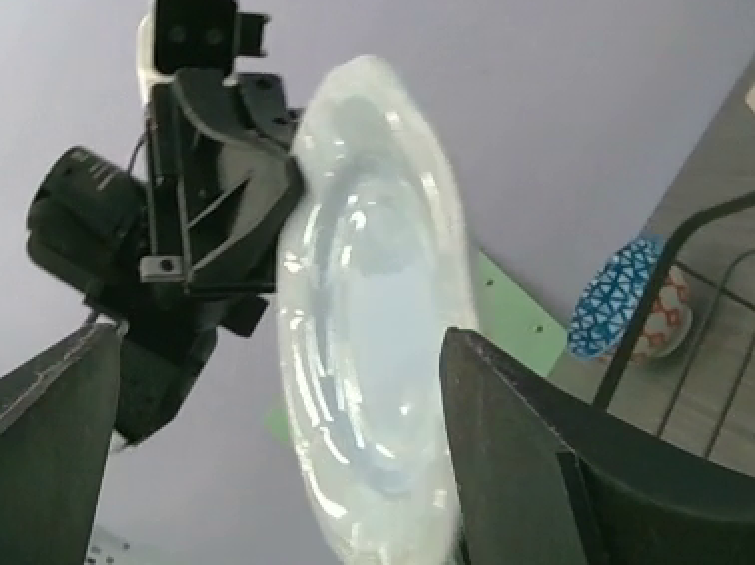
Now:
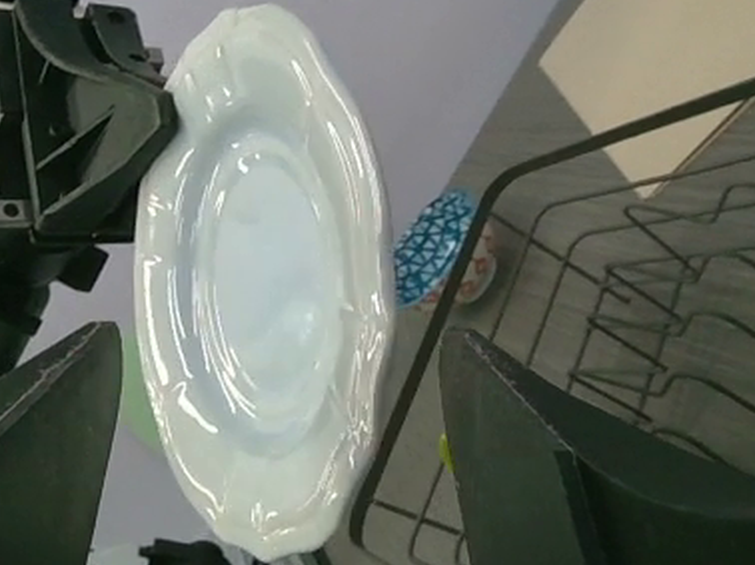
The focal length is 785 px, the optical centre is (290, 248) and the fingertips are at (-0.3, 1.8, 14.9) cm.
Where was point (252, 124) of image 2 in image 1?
[366, 179]
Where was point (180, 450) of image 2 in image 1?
[320, 489]
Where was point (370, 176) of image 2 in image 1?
[458, 214]
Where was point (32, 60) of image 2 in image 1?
[187, 128]
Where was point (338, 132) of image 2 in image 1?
[436, 181]
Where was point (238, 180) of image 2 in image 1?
[359, 234]
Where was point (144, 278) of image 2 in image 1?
[287, 327]
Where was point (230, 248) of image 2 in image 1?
[357, 298]
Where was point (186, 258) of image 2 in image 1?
[321, 308]
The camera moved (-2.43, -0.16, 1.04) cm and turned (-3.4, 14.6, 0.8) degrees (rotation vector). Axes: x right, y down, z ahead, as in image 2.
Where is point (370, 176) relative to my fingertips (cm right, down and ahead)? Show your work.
In image 1: (458, 214)
Lens distortion: small
Without the rotation = (458, 214) rotated by (3.4, -14.6, -0.8) degrees = (255, 167)
Disparity in x = 255 - 370 = -115 px
Pixels from centre = 255 - 290 = -35 px
Depth = (focal length × move right - pixels from centre × move ahead) / disparity = (785 × (-2.43) - (-35) × 1.04) / (-115) = (-1907.55 - (-36.4)) / (-115) = -1871.15 / (-115) = 16.3 cm
Right of the camera = (x - centre x) × depth / focal length = (370 - 290) × 16.3 / 785 = 1.7 cm
Down from the camera = (y - centre y) × depth / focal length = (176 - 248) × 16.3 / 785 = -1.5 cm
Offset = (right, down, depth) - fingertips = (1.7, -1.5, 16.3) - (-0.3, 1.8, 14.9) = (2.0, -3.3, 1.4) cm
Between the fingers? no
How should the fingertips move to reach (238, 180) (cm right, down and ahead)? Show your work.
In image 1: (359, 234)
Lens distortion: small
Without the rotation = (359, 234) rotated by (3.4, -14.6, -0.8) degrees = (157, 187)
Disparity in x = 157 - 238 = -81 px
Pixels from centre = 157 - 290 = -133 px
Depth = (focal length × move right - pixels from centre × move ahead) / disparity = (785 × (-2.43) - (-133) × 1.04) / (-81) = (-1907.55 - (-138.32)) / (-81) = -1769.23 / (-81) = 21.8 cm
Right of the camera = (x - centre x) × depth / focal length = (238 - 290) × 21.8 / 785 = -1.4 cm
Down from the camera = (y - centre y) × depth / focal length = (180 - 248) × 21.8 / 785 = -1.9 cm
Offset = (right, down, depth) - fingertips = (-1.4, -1.9, 21.8) - (-0.3, 1.8, 14.9) = (-1.1, -3.7, 6.9) cm
Between the fingers? no
